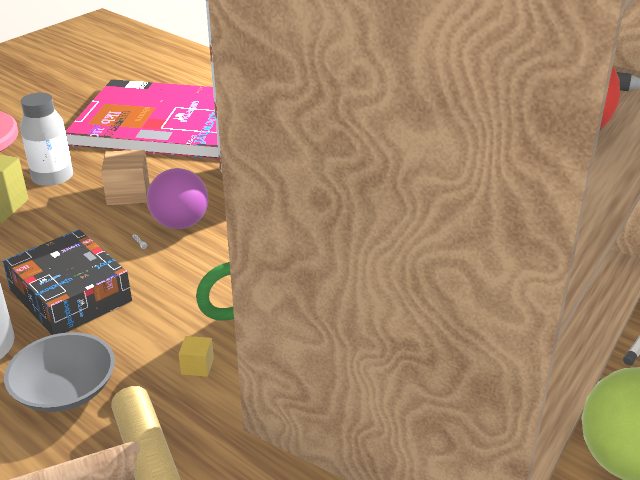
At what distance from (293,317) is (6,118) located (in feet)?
1.952

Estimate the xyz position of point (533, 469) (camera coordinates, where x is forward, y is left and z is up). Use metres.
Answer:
(0.578, -0.142, -0.152)

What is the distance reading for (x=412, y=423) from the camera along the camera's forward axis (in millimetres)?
516

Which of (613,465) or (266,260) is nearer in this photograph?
(266,260)

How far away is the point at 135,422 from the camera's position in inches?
23.14

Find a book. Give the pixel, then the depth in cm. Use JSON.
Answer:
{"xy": [149, 119], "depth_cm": 97.4}

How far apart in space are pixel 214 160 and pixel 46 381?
0.348m

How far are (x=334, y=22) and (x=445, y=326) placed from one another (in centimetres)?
16.9

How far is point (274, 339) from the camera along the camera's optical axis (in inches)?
21.48

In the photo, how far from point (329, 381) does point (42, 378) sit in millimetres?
245

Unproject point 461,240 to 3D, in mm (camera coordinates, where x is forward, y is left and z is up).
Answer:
(428, -69, 0)

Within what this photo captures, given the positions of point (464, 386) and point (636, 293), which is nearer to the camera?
point (464, 386)

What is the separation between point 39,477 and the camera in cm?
55.1

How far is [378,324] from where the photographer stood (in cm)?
48.9

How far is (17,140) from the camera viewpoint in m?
0.967

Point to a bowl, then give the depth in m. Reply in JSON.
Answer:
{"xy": [59, 371], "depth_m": 0.661}

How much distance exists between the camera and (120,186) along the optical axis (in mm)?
846

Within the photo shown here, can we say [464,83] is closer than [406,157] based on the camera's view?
Yes

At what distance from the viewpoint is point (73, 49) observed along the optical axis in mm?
1175
